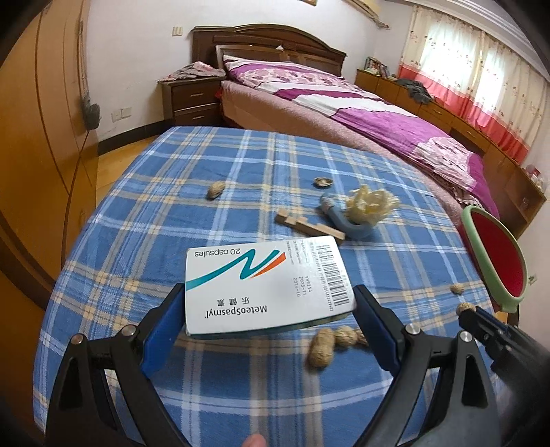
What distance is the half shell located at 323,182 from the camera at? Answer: 29.2 centimeters
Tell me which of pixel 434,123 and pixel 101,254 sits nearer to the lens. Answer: Pixel 101,254
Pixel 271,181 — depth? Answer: 28.0 centimeters
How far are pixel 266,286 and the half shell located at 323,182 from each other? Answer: 22.4 centimeters
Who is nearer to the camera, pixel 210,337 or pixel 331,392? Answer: Pixel 210,337
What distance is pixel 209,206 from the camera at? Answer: 23.2 centimeters
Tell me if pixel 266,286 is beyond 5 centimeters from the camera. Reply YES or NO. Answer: YES
